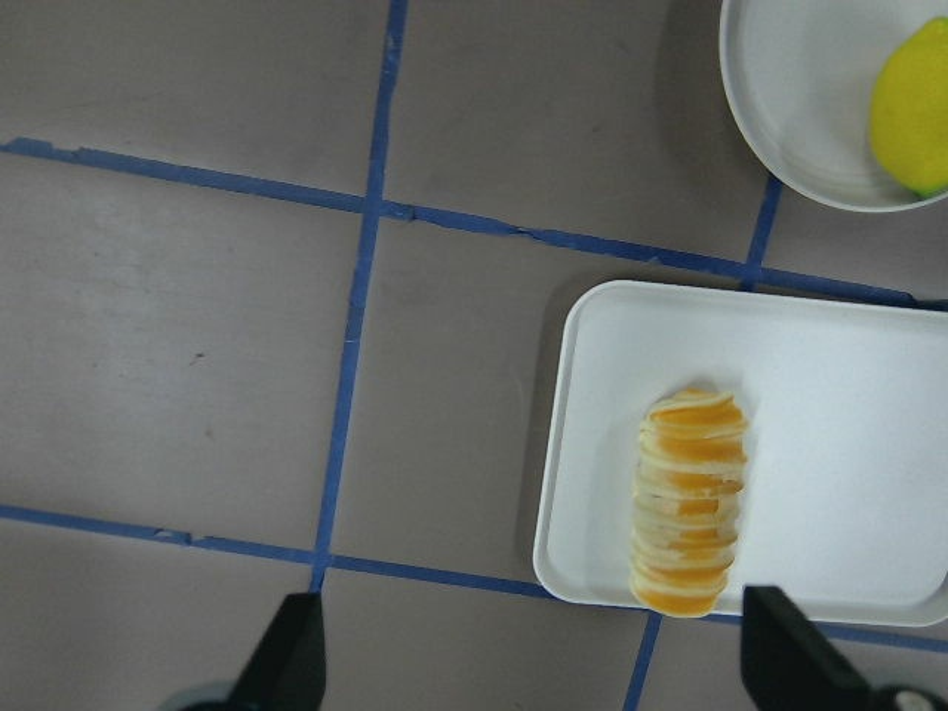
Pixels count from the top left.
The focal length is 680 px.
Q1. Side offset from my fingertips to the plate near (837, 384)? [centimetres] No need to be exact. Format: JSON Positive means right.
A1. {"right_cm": 22}

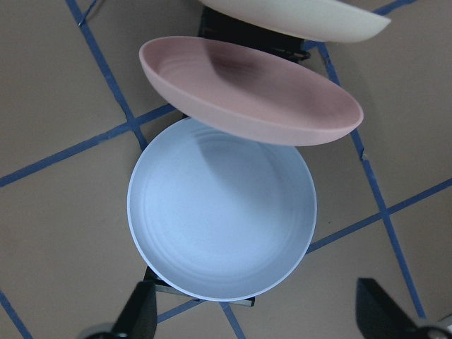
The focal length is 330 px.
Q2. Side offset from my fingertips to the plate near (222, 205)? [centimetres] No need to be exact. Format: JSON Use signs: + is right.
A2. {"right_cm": -2}

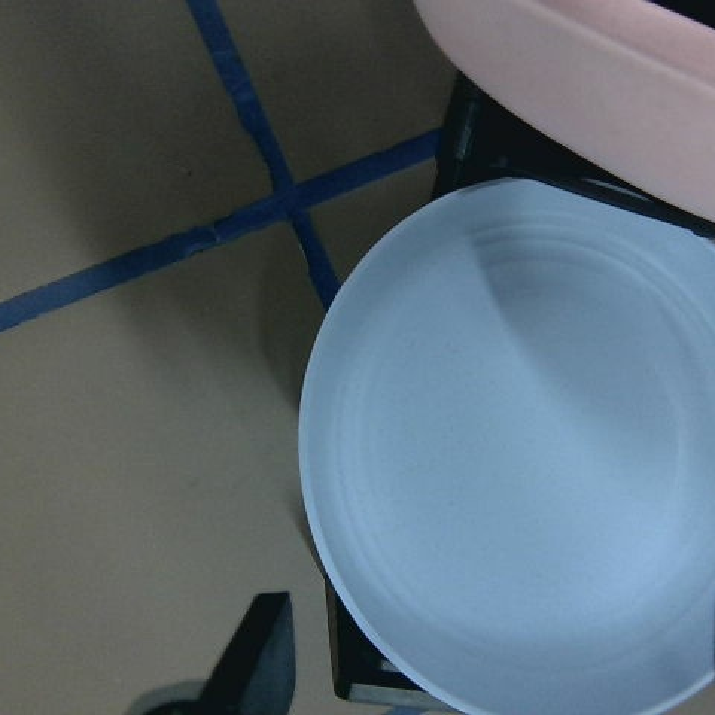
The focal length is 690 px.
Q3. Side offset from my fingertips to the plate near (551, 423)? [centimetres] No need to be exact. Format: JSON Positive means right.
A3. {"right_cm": 3}

